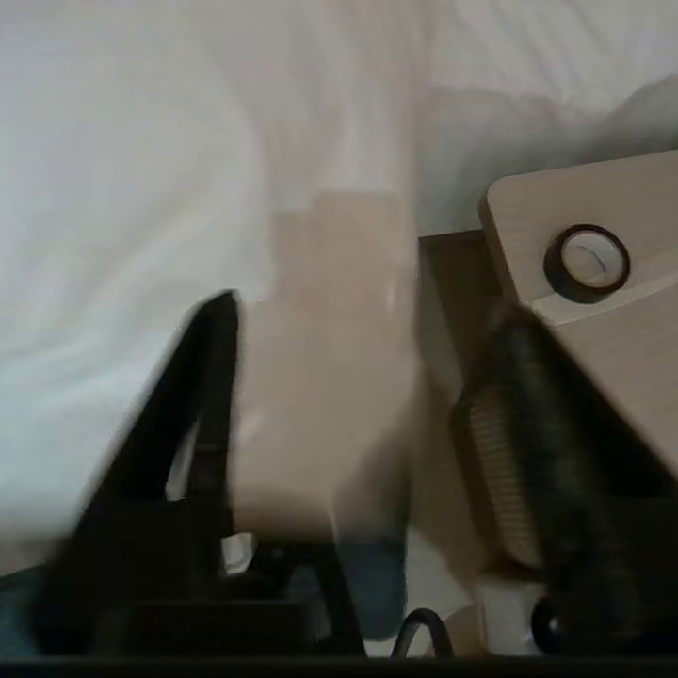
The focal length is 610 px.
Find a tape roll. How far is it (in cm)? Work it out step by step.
Position in the image: (587, 260)
Opposite edges: (557, 293), (614, 236)
Span in pixels = √((614 - 557)² + (293 - 236)²) = 81 px
Real span ≈ 5.8 cm
Distance from the camera = focal length · real span / span in pixels = 610 · 5.8 / 81 = 43.7 cm
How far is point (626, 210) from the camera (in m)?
0.458
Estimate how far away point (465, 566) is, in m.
0.864
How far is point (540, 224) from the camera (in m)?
0.446
